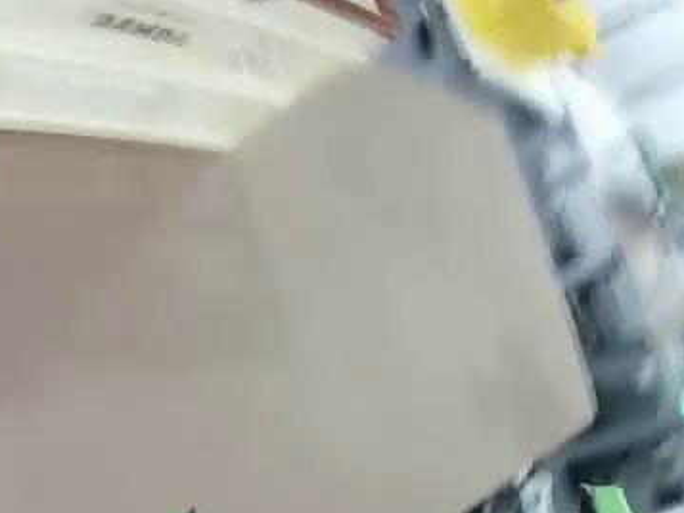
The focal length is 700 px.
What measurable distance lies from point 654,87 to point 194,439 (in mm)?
3629

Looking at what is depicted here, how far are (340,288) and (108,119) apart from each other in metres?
0.300

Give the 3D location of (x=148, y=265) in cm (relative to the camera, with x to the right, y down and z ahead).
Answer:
(-14.9, 0.5, 52.1)

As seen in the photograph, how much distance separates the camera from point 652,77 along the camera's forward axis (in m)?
3.446

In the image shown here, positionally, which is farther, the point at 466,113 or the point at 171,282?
the point at 466,113

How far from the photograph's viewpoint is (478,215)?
1036 millimetres

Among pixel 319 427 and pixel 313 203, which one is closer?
pixel 319 427

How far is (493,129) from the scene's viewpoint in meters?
1.247

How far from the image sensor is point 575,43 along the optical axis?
141.9 centimetres

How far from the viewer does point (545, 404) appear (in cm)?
99.8

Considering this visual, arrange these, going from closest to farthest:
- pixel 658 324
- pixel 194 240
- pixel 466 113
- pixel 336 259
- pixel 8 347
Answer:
pixel 8 347
pixel 194 240
pixel 336 259
pixel 466 113
pixel 658 324

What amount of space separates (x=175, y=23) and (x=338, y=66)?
0.519 feet

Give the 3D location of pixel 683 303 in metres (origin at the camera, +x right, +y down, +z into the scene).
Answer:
(1.617, 0.194, 3.020)

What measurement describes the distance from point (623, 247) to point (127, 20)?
246.1cm

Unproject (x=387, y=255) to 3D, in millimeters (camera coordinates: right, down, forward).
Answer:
(52, -1, 792)

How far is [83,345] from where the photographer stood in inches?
17.63

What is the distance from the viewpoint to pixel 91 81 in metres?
0.439

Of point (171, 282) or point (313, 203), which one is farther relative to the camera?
point (313, 203)

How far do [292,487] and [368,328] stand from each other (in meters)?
0.211

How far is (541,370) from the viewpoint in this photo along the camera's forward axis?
1025 millimetres

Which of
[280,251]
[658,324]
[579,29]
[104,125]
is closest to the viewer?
[104,125]

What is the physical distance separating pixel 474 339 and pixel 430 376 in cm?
14.3

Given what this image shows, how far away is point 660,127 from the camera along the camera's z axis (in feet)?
11.382
